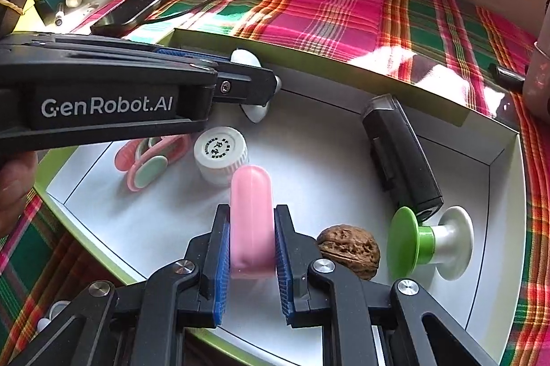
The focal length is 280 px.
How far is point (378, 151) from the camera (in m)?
0.126
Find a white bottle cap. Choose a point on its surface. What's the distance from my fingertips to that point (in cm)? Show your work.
Where the fingertips would meet: at (251, 220), depth ≈ 12.9 cm
White bottle cap: at (219, 148), depth ≈ 13.6 cm
Forward = object depth - fingertip depth = 13.6 - 12.9 = 0.7 cm
Right of the fingertips ≈ -1.6 cm
Down from the fingertips ≈ -3.4 cm
Straight-line distance = √(forward² + right² + down²) = √(0.7² + (-1.6)² + (-3.4)²) = 3.8 cm
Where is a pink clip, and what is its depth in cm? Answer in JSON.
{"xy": [252, 255], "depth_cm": 9.9}
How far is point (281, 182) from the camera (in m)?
0.142
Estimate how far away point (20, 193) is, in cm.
7.7
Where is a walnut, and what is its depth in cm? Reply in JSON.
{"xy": [352, 247], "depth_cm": 9.7}
